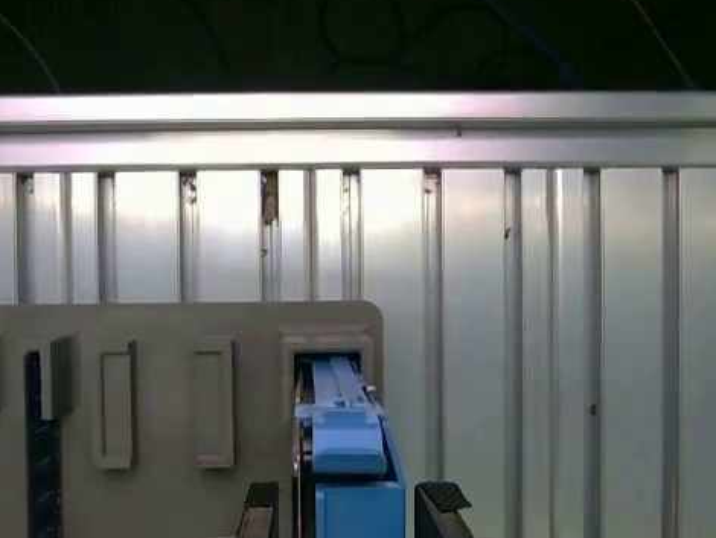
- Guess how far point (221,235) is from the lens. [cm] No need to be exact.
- 29 cm
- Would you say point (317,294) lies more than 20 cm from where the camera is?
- yep
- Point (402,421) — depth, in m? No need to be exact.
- 0.30 m
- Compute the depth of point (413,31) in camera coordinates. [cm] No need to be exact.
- 112 cm
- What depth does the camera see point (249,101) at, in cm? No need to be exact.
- 29 cm
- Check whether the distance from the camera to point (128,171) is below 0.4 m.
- yep
